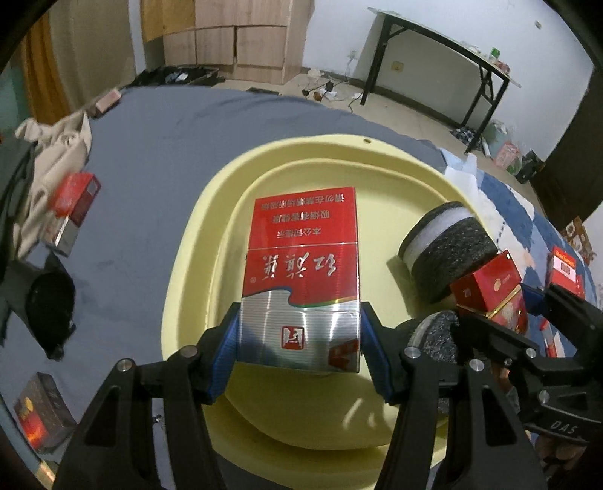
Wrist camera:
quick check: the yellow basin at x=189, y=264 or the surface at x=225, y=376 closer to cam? the surface at x=225, y=376
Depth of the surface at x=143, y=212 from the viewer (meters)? 0.174 m
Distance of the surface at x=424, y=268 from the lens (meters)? 0.143 m
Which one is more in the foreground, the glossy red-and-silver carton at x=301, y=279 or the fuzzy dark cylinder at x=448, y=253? the glossy red-and-silver carton
